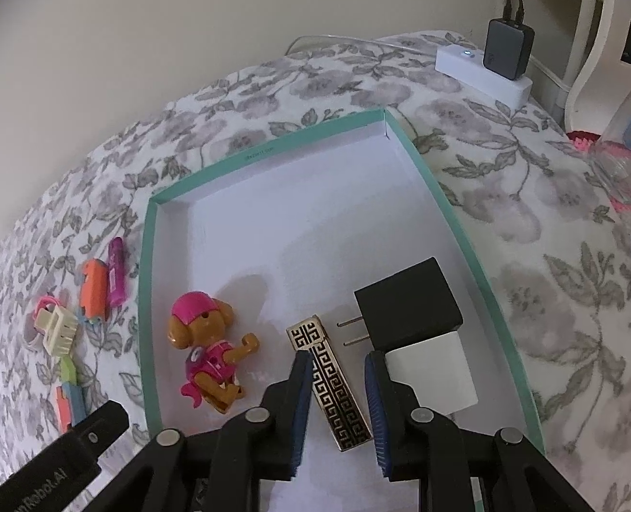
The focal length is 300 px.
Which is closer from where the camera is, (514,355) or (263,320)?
(514,355)

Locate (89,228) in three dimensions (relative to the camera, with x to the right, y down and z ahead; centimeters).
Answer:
(-30.7, -4.5, 31.6)

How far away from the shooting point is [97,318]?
229 millimetres

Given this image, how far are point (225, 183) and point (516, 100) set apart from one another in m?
0.317

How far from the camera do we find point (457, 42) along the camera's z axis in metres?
0.326

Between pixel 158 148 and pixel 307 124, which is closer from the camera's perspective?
pixel 307 124

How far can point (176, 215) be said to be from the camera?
0.265 meters

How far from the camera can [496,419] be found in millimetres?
131

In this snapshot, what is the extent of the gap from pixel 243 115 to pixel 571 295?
0.373 m

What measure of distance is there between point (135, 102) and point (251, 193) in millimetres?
384

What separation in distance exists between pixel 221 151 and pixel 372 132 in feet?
0.518

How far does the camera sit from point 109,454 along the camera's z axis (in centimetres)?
17.5

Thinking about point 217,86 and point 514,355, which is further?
point 217,86

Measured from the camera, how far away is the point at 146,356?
180mm

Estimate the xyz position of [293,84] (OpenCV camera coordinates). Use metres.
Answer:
(-0.031, -0.217, 0.329)

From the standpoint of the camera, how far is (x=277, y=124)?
29.5 cm

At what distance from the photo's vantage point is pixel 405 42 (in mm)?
342

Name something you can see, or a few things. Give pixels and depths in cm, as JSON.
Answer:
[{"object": "teal-rimmed white tray", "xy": [426, 174], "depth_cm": 19.1}]
